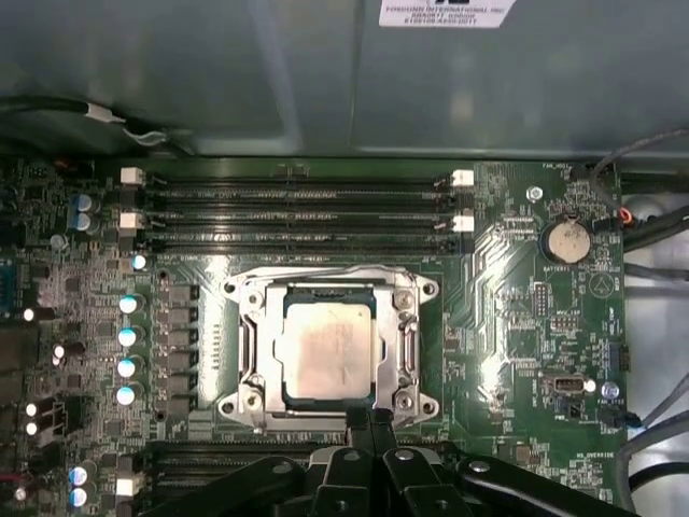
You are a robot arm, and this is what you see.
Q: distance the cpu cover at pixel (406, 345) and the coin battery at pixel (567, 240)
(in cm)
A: approximately 9.1 cm
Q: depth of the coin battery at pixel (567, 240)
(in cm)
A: approximately 20.0 cm
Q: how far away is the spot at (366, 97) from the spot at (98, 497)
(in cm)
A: approximately 21.1 cm
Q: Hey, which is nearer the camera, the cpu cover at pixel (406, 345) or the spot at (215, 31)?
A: the spot at (215, 31)
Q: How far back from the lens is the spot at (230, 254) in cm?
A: approximately 20.2 cm
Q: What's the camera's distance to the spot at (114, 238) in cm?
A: approximately 20.2 cm
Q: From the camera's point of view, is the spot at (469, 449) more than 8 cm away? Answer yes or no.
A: yes
